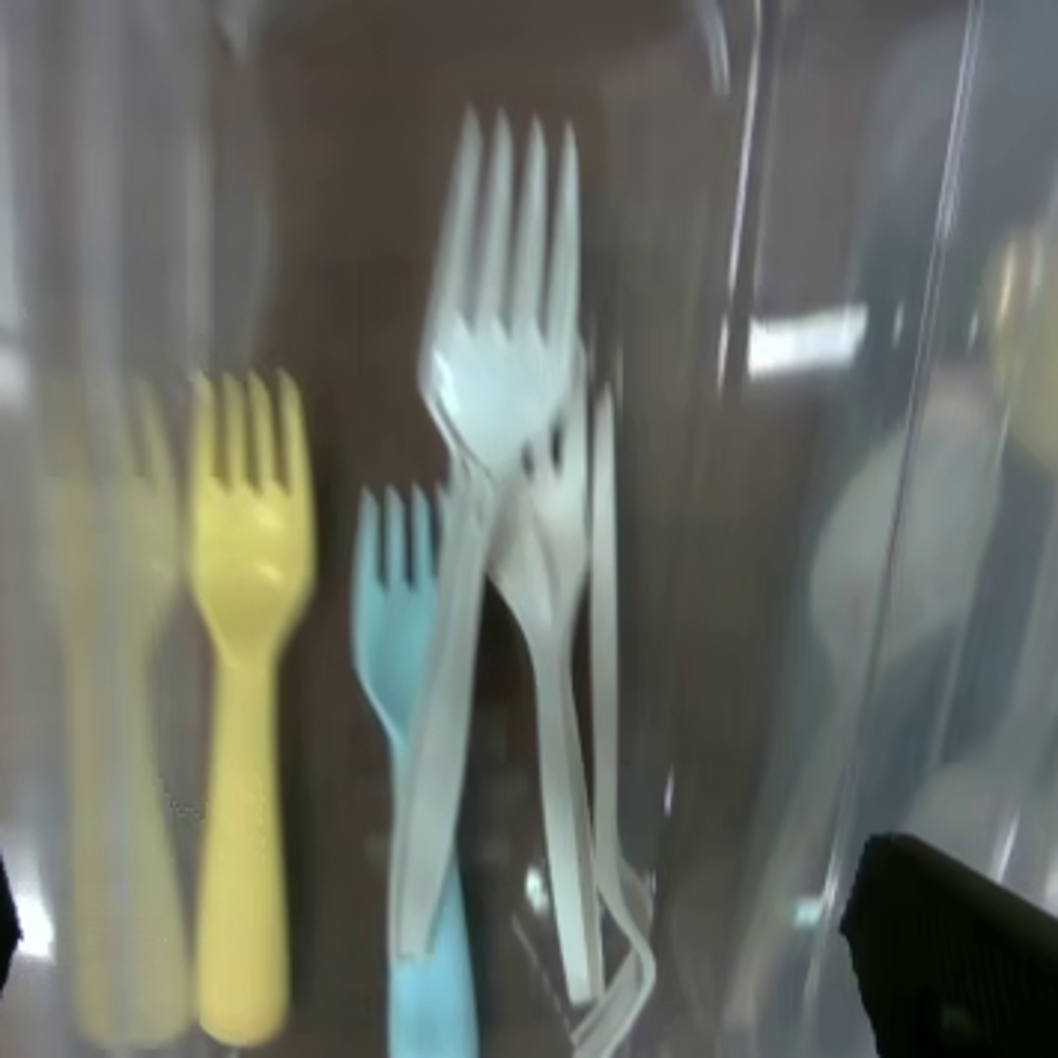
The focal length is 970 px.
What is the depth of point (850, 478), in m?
0.22
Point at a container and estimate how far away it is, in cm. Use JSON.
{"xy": [946, 207], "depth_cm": 20.5}
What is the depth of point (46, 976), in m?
0.23
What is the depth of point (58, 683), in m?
0.21
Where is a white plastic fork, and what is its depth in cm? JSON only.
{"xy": [502, 326], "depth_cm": 20.3}
